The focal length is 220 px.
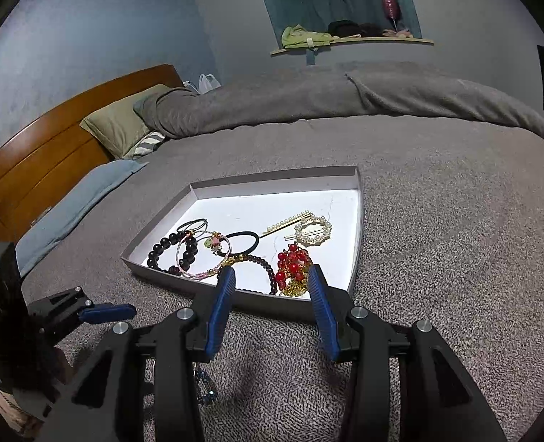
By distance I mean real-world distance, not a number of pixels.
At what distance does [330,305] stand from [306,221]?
0.170m

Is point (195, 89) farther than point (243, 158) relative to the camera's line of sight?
Yes

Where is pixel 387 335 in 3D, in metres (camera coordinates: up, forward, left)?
(-0.041, 0.063, -0.041)

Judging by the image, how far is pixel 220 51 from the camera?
5.946 feet

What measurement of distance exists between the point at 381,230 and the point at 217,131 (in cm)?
77.8

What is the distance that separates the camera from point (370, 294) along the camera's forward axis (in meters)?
0.158

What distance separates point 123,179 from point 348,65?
115.8 cm

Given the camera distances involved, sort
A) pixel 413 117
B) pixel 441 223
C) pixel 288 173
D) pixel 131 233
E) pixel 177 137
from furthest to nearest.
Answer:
pixel 177 137 > pixel 413 117 > pixel 131 233 > pixel 288 173 > pixel 441 223

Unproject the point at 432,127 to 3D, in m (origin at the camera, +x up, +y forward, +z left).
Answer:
(0.214, 0.378, -0.373)

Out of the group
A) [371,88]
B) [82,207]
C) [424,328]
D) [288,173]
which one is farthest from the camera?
[82,207]

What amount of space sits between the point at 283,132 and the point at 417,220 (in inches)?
18.02

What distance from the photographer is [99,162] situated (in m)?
0.937

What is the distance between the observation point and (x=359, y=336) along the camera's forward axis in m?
0.067

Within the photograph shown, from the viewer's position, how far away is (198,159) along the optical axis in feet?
1.933

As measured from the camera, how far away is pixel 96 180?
0.660 meters

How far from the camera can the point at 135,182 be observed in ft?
2.107

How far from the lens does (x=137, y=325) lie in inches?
7.54

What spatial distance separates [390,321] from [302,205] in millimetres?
184

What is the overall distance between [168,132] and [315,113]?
738mm

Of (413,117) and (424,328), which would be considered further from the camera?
(413,117)

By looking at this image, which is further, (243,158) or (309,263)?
(243,158)

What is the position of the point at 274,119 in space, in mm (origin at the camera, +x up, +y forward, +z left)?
(332, 669, -10)

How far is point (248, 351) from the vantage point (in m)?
0.150
